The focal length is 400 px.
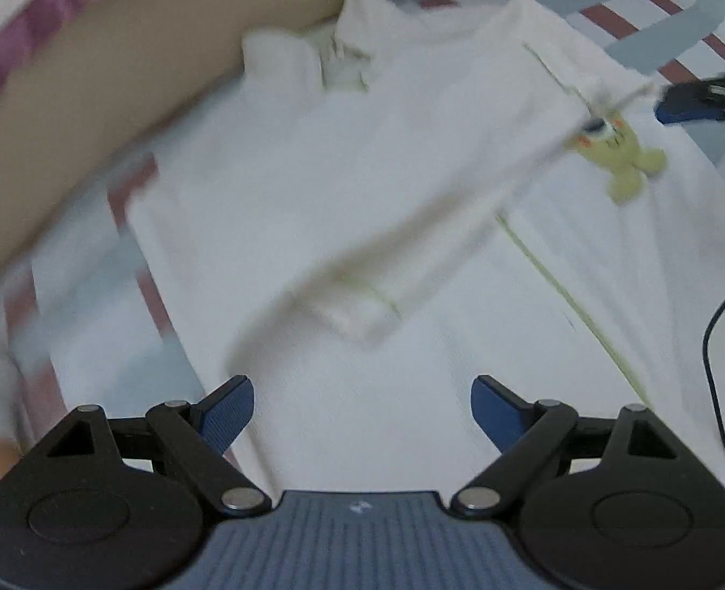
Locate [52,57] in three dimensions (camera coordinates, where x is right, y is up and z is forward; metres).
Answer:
(-0.289, 0.225, 0.244)

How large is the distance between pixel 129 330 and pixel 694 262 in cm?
49.3

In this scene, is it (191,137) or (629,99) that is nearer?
(629,99)

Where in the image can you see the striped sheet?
(677, 14)

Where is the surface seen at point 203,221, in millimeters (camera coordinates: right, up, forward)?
(-143, 67, 341)

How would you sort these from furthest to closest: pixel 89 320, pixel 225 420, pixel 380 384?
pixel 89 320, pixel 380 384, pixel 225 420

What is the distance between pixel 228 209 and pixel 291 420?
18.9cm

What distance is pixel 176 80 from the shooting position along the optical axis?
14.56 inches

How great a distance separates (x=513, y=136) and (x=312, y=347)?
231mm

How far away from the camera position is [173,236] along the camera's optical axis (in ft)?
1.123

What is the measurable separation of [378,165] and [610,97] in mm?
244

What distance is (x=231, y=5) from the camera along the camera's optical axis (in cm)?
33.5

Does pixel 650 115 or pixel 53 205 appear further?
pixel 53 205

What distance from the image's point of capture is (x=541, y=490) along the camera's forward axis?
6.0cm

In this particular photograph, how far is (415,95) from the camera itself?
0.340 meters

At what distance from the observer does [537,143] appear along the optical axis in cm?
29.5

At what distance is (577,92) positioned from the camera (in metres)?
0.302

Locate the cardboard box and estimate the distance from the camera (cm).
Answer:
(57, 133), 31.0 cm

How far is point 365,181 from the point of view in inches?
12.48
